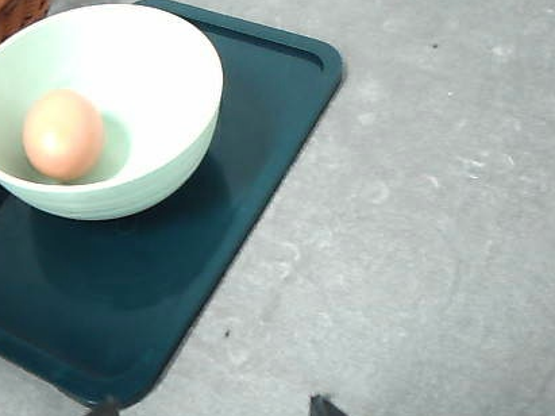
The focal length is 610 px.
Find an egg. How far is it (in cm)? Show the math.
Pixel: (62, 127)
Edge pixels: (23, 135), (103, 135)
Apparent span = 103 - 23 = 80 px
Physical span ≈ 4.1 cm
Distance from the camera = focal length · physical span / apparent span = 610 · 4.1 / 80 = 31.3 cm
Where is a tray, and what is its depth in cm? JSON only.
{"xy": [89, 303], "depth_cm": 31.1}
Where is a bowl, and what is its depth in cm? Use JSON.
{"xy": [150, 70], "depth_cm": 33.9}
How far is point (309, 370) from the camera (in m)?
0.287
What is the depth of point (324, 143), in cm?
35.9
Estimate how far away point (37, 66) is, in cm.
33.1
